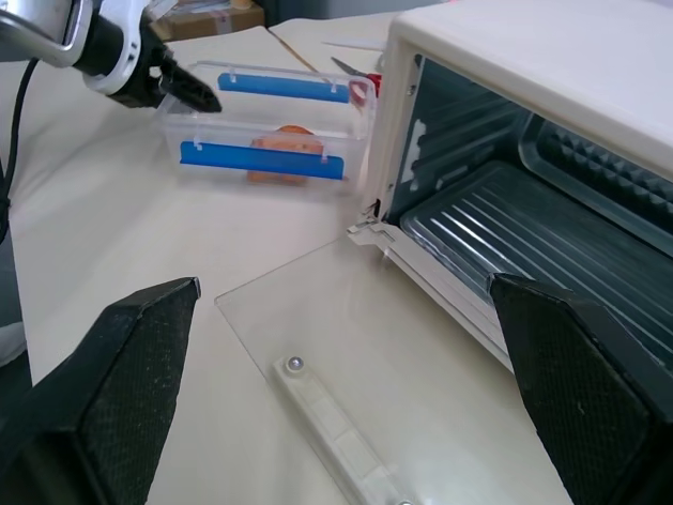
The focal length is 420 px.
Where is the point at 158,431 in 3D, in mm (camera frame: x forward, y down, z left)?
(75, 32, 32)

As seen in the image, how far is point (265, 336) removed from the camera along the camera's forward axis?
0.308 meters

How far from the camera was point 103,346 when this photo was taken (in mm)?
64

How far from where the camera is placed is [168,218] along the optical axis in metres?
0.381

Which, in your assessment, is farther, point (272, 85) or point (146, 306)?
point (272, 85)

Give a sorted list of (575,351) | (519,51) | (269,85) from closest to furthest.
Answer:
1. (575,351)
2. (519,51)
3. (269,85)

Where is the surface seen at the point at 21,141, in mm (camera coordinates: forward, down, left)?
(432, -116, 330)

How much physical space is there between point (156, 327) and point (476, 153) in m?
0.347

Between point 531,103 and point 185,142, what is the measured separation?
277mm

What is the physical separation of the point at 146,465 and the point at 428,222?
0.301m

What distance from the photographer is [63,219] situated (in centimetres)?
36.5

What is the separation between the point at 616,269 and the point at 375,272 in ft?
0.601

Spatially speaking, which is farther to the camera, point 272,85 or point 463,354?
point 272,85

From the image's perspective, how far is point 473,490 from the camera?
242 mm

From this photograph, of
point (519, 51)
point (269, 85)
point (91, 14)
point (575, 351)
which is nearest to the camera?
point (575, 351)

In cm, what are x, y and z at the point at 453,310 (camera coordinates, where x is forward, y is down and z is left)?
(29.6, 4.1, -8.1)

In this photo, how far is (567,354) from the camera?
7.2 centimetres

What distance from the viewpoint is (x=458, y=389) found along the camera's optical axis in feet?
0.931

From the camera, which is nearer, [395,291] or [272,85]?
[395,291]

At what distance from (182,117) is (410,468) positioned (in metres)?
0.328

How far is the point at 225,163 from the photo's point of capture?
0.373 metres

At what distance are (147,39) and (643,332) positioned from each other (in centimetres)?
43.3

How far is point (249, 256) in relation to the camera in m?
0.362
